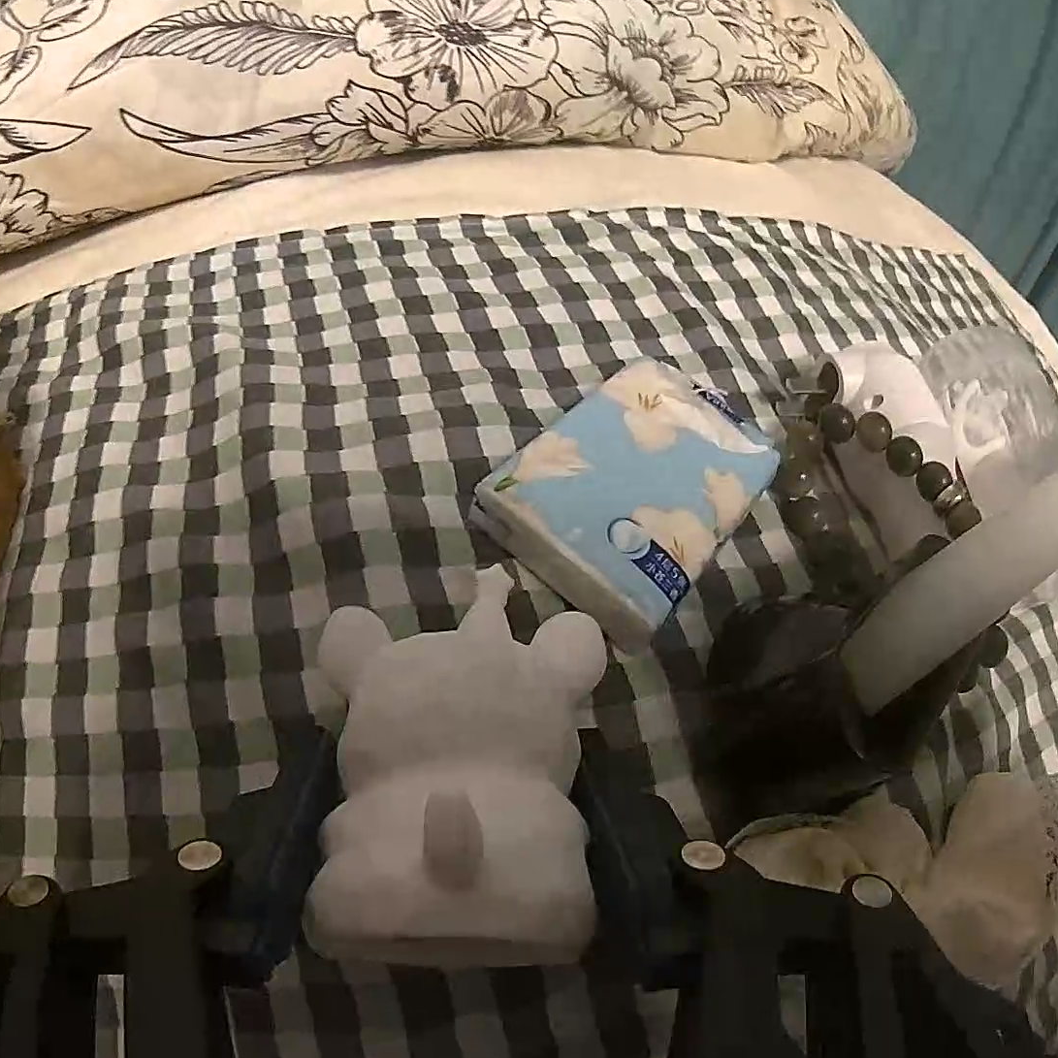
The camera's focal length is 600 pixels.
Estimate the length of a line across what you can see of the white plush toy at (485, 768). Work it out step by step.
Real size ≈ 4.0 cm
Opposite edges: (338, 761), (574, 773)
Size in pixels = sqrt((574 - 338)^2 + (773 - 761)^2) = 236 px
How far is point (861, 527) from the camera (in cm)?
15.3
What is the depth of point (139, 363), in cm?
17.6
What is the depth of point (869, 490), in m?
0.146
